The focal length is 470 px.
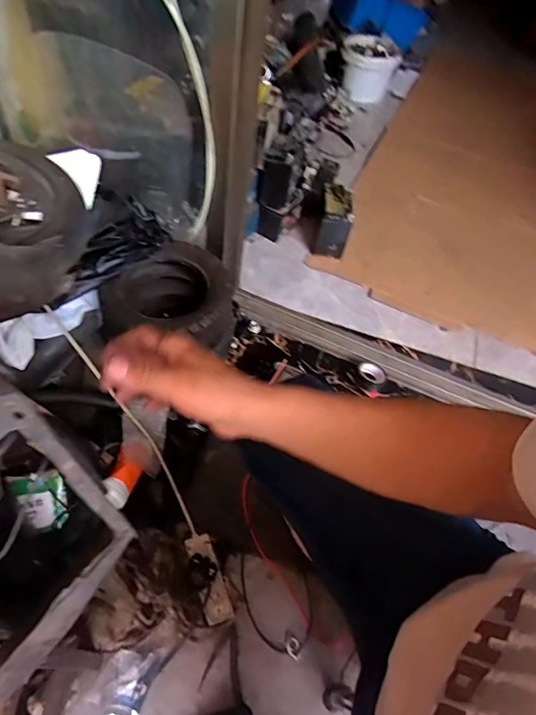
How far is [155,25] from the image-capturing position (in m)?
1.022

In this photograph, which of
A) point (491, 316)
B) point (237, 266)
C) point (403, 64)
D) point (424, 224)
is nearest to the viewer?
point (237, 266)

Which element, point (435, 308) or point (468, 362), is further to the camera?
point (435, 308)

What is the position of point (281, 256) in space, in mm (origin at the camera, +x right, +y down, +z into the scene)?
(30, -259, 1225)

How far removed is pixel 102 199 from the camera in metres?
0.884

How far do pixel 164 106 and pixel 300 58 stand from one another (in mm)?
867

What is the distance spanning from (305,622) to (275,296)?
691 millimetres

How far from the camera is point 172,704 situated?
2.369 feet

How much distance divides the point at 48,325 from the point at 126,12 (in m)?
0.733

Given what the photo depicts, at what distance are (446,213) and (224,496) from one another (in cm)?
105.5

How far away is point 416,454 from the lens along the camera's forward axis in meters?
0.420

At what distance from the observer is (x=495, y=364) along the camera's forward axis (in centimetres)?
111.8

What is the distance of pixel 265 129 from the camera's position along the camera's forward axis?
1061 millimetres

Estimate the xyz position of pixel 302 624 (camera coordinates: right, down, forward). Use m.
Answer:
(0.057, 0.456, 0.811)

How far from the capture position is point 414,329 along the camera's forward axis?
114.1 cm

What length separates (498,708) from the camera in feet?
0.864

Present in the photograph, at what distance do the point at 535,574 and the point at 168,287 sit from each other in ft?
2.756

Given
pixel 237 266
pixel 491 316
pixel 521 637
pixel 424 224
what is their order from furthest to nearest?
pixel 424 224 → pixel 491 316 → pixel 237 266 → pixel 521 637

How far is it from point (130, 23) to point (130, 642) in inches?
49.32

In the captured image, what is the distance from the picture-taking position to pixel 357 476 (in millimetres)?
439

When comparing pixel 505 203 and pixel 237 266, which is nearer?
pixel 237 266

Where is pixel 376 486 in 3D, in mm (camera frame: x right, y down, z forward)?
(98, 118, 442)

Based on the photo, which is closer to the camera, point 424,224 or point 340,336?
point 340,336
